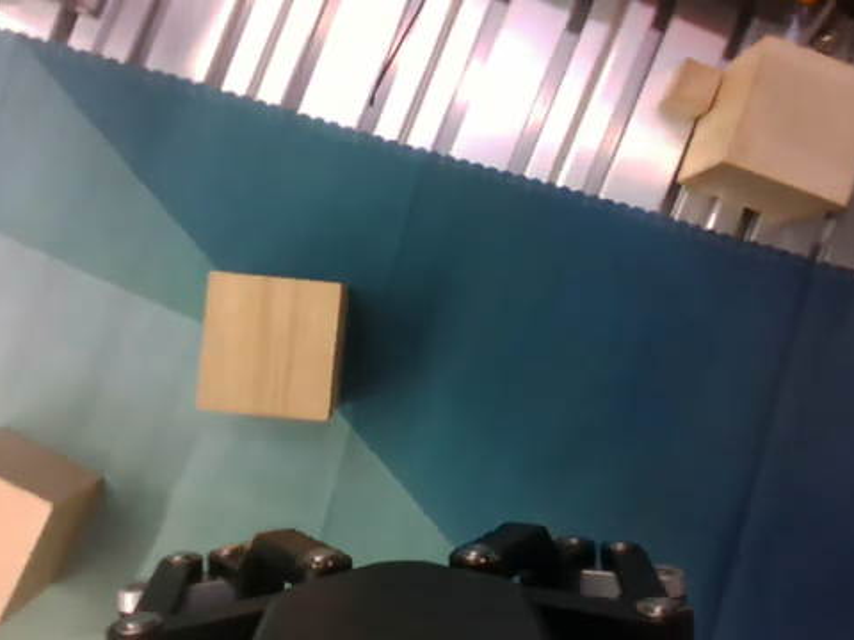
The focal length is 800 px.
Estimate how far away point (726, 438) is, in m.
0.405
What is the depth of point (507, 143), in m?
0.405
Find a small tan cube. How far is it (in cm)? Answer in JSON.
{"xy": [783, 132], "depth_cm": 34.7}
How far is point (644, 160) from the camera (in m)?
0.406
